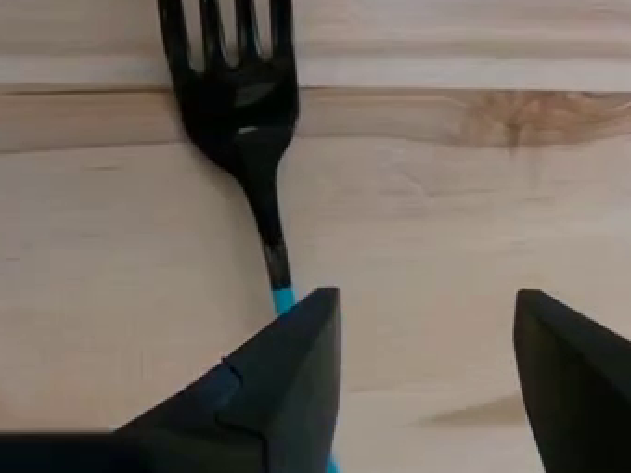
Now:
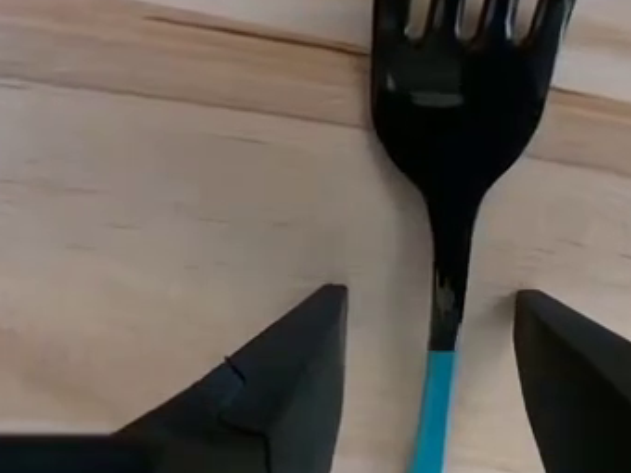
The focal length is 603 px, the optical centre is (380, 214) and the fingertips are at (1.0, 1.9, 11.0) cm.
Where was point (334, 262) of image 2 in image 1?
[183, 245]
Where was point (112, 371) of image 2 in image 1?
[23, 390]
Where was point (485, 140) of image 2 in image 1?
[266, 130]
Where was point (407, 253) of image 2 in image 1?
[236, 226]
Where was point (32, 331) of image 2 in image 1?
out of view
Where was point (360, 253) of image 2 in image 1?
[200, 233]
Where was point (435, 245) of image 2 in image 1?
[255, 215]
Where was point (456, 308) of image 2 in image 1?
[279, 258]
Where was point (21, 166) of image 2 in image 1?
out of view
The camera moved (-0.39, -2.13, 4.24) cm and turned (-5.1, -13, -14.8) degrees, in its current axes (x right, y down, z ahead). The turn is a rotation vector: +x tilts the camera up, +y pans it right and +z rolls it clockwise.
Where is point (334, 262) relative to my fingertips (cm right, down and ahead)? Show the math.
Match in image 1: (183, 245)
Lens distortion: small
With the camera's turn undone = (183, 245) rotated by (5.1, 13, 14.8) degrees = (330, 159)
Shift in y = 159 - 262 = -103 px
Pixels from centre = 159 - 214 = -55 px
Depth = (focal length · move down - pixels from centre · move ahead) / shift = (603 · (-2.13) - (-55) · 4.24) / (-103) = (-1284.39 - (-233.2)) / (-103) = -1051.19 / (-103) = 10.2 cm
Right of the camera = (x - centre x) · depth / focal length = (334 - 380) · 10.2 / 603 = -0.8 cm
Down from the camera = (y - centre y) · depth / focal length = (262 - 214) · 10.2 / 603 = 0.8 cm
From the fingertips = (right, down, depth) - fingertips = (-0.8, 0.8, 10.2) - (1.0, 1.9, 11.0) = (-1.8, -1.1, -0.8) cm
Between the fingers? maybe
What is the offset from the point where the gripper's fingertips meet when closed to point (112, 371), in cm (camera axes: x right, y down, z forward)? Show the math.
Match in image 1: (23, 390)
Lens distortion: small
With the camera's turn undone = (23, 390) rotated by (5.1, 13, 14.8) degrees = (169, 250)
Shift in y = 250 - 371 = -121 px
Pixels from centre = 250 - 214 = 36 px
Depth = (focal length · move down - pixels from centre · move ahead) / shift = (603 · (-2.13) - 36 · 4.24) / (-121) = (-1284.39 - 152.64) / (-121) = -1437.03 / (-121) = 11.9 cm
Right of the camera = (x - centre x) · depth / focal length = (112 - 380) · 11.9 / 603 = -5.3 cm
Down from the camera = (y - centre y) · depth / focal length = (371 - 214) · 11.9 / 603 = 3.1 cm
From the fingertips = (right, down, depth) - fingertips = (-5.3, 3.1, 11.9) - (1.0, 1.9, 11.0) = (-6.3, 1.2, 0.9) cm
Between the fingers? no
